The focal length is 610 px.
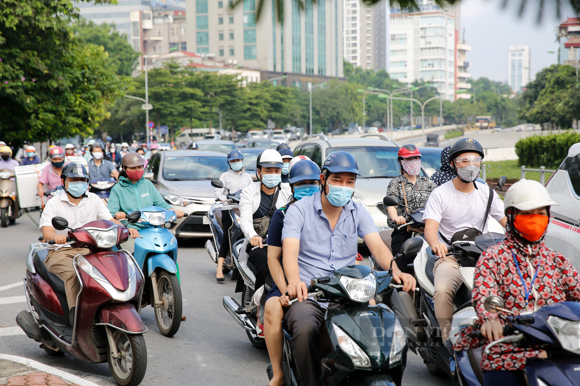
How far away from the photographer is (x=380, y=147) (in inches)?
426

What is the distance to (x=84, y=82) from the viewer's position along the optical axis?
2306 centimetres

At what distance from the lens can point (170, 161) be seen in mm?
12469

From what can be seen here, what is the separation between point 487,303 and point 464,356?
2.51ft

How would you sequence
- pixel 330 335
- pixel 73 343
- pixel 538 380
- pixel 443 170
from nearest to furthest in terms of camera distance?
pixel 538 380
pixel 330 335
pixel 73 343
pixel 443 170

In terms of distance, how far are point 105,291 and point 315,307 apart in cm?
181

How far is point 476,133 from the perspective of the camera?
6316 centimetres

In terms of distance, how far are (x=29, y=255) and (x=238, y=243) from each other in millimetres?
2030

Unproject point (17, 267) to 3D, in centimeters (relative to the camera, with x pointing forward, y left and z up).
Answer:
(939, 422, -116)

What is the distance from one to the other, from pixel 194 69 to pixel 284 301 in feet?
176

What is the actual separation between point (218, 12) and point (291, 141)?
217 feet

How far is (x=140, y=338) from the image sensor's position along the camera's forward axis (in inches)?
172

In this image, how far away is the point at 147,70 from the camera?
4825cm

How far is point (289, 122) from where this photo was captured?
76.6m

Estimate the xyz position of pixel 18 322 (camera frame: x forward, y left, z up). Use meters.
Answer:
(5.28, 2.37, -1.13)

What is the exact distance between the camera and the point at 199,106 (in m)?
52.3

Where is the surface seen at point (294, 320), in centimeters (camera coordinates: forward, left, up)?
(339, -3, -72)

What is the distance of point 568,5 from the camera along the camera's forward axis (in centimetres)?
263

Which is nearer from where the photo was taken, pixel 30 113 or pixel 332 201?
pixel 332 201

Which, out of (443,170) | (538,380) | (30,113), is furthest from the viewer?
(30,113)

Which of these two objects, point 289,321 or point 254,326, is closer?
point 289,321

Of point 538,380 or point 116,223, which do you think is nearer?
point 538,380

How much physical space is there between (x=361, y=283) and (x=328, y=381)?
54cm
